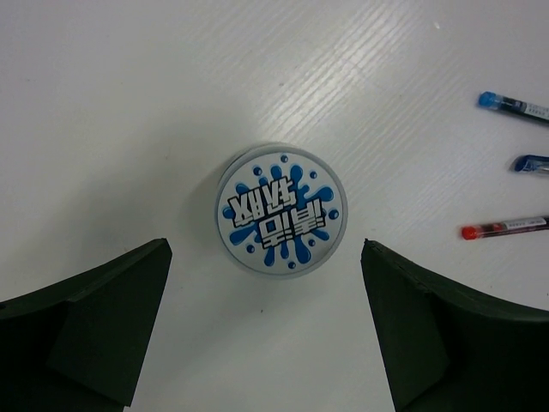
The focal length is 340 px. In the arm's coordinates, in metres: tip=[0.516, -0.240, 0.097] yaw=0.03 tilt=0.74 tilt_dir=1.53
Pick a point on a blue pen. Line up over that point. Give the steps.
Blue pen: pixel (491, 100)
Where the gripper would land: (262, 243)
Offset right in the image ≈ 0.150 m
Offset up in the image ≈ 0.075 m
Image right, in the arm's axes = (cos(yaw), sin(yaw)) = (cos(0.03), sin(0.03)) = (1.000, 0.030)
Image up, in the arm's axes = (-sin(yaw), cos(yaw)) = (-0.030, 1.000)
Move = offset right · image right + offset up · image up = 0.150 · (1.000, 0.030) + 0.075 · (-0.030, 1.000) = (0.148, 0.080) m
Target = tip + move = (0.516, -0.240) + (0.148, 0.080) = (0.664, -0.160) m
Length of the move = √(0.148² + 0.080²) = 0.168 m
Lined up before the move (within 0.02 m)? 0.168 ≥ 0.02, so no
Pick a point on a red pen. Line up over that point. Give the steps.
Red pen: pixel (533, 223)
Where the gripper would land: (262, 243)
Offset right in the image ≈ 0.195 m
Offset up in the image ≈ -0.008 m (measured parallel to the ground, though from here the point appears above the landing spot)
Image right, in the arm's axes = (cos(yaw), sin(yaw)) = (cos(0.03), sin(0.03)) = (1.000, 0.030)
Image up, in the arm's axes = (-sin(yaw), cos(yaw)) = (-0.030, 1.000)
Move = offset right · image right + offset up · image up = 0.195 · (1.000, 0.030) + (-0.008) · (-0.030, 1.000) = (0.195, -0.002) m
Target = tip + move = (0.516, -0.240) + (0.195, -0.002) = (0.711, -0.242) m
Length of the move = √(0.195² + (-0.002)²) = 0.195 m
Lined up before the move (within 0.02 m)? 0.195 ≥ 0.02, so no
